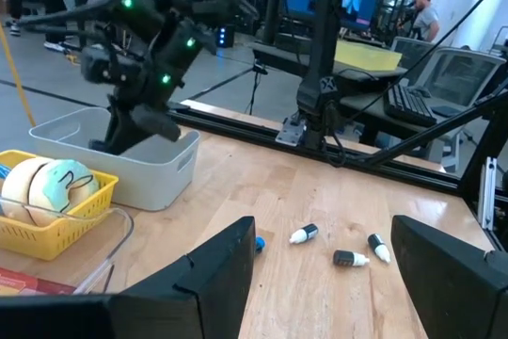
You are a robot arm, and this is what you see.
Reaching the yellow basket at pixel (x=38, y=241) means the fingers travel 27.4 centimetres left, 11.7 centimetres down and 16.9 centimetres forward.
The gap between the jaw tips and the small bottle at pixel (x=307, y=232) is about 34.2 centimetres.
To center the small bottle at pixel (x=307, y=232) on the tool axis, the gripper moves 0.8 centimetres right and 17.8 centimetres down.
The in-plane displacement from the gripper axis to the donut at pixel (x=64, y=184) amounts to 26.2 centimetres left and 6.9 centimetres down.
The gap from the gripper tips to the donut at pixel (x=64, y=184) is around 34.2 centimetres.
